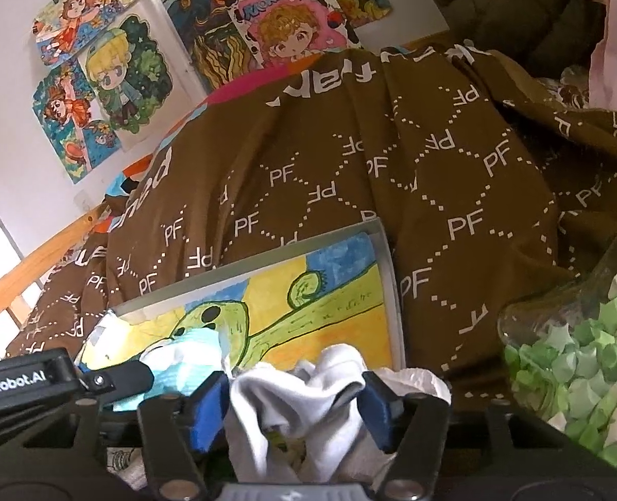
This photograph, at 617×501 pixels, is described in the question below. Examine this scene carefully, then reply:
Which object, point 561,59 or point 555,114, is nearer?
point 555,114

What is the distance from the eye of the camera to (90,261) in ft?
2.113

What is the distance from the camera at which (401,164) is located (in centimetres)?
37.8

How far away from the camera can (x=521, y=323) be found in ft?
0.452

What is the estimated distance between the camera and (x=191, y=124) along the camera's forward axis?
59.0cm

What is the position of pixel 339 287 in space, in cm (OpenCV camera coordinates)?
(2.7, 3.2, 33.4)

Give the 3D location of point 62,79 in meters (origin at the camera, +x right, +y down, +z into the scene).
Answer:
(-0.753, -0.560, 0.924)

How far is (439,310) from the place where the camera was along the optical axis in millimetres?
243

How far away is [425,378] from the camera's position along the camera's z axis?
147 millimetres

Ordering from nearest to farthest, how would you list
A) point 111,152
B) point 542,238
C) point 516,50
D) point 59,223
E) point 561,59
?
point 542,238 → point 561,59 → point 516,50 → point 111,152 → point 59,223

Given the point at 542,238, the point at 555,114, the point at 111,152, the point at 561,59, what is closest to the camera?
the point at 542,238

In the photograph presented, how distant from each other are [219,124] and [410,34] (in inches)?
23.05

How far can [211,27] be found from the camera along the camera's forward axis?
850 millimetres

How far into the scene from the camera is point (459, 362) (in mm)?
204

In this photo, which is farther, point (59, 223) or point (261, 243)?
point (59, 223)

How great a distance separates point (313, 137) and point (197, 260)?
207 mm

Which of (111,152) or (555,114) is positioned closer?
(555,114)

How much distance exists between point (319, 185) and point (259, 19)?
670 mm

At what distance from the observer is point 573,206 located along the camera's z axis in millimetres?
266

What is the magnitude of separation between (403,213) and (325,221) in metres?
0.088

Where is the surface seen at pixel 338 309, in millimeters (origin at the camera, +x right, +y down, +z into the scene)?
(25, 48, 311)

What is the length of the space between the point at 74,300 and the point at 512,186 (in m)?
0.628

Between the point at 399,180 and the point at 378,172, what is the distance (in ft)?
0.074
